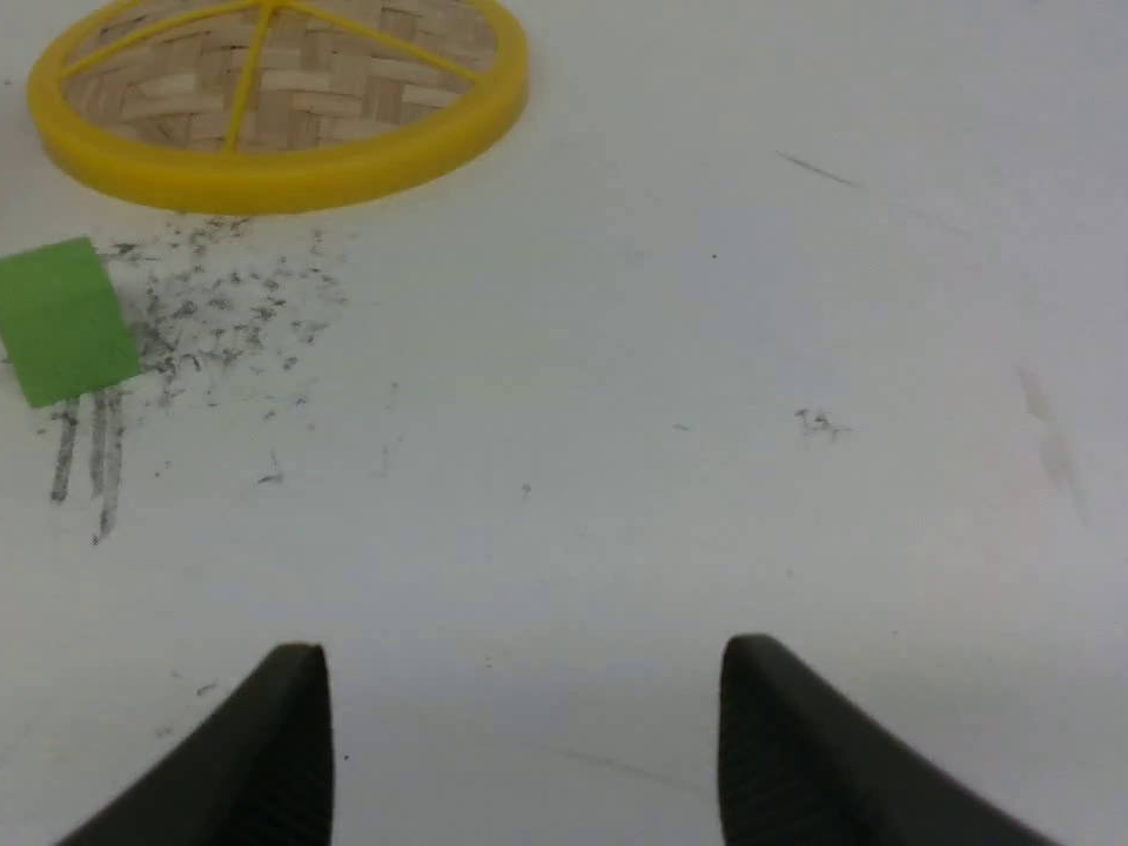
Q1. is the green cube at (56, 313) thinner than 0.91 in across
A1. No.

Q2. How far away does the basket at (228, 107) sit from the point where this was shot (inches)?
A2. 16.8

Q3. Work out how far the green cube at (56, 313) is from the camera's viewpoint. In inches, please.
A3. 12.5

